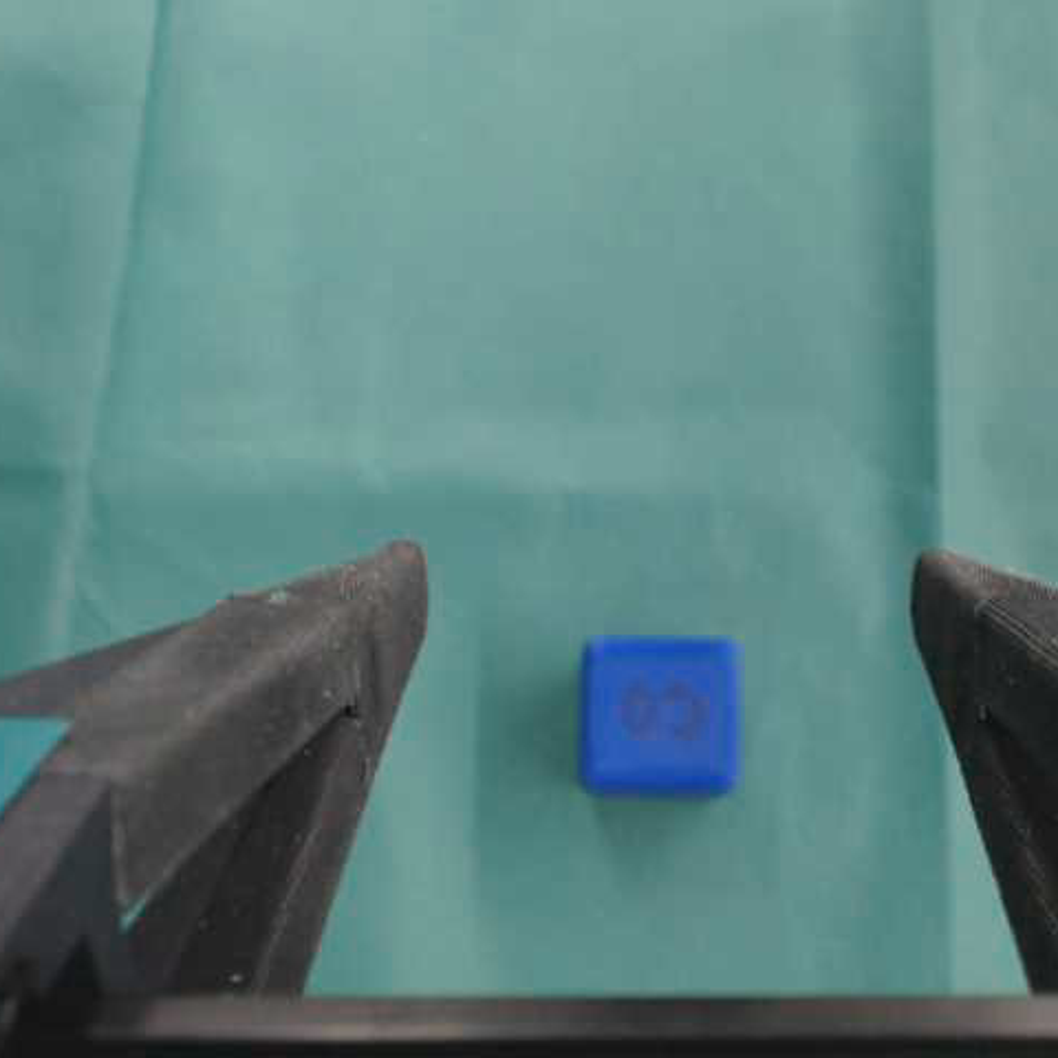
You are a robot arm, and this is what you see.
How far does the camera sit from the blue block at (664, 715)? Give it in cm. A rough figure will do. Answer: approx. 35cm
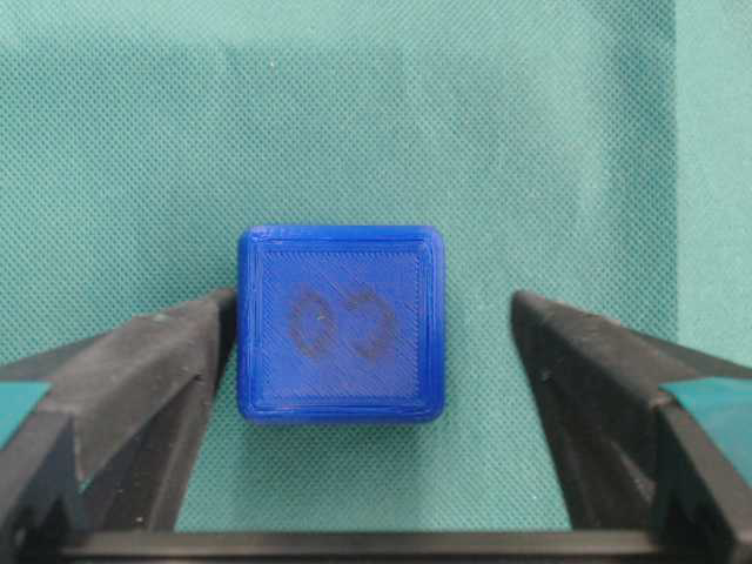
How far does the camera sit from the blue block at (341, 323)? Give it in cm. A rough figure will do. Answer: approx. 14cm
